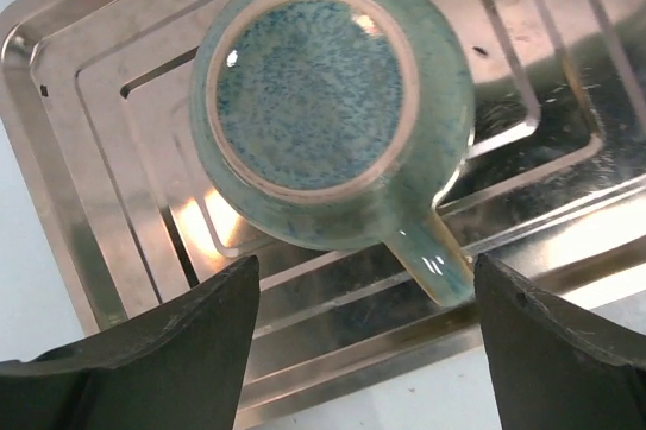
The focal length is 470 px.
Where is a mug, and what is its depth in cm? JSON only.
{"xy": [333, 100], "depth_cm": 15.1}
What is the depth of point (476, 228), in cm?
22.8
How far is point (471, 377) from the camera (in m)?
0.23
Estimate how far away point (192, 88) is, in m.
0.17
